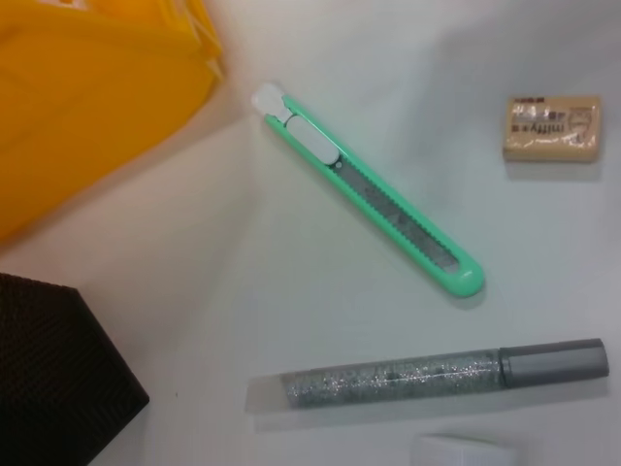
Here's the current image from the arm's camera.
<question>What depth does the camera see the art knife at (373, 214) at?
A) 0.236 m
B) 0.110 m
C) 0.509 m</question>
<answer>A</answer>
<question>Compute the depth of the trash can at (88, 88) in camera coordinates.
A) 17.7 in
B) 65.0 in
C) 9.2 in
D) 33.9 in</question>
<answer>C</answer>
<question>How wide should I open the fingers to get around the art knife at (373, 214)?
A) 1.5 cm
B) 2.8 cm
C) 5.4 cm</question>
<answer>A</answer>
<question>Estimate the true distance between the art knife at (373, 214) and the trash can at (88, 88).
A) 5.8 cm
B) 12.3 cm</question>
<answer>B</answer>
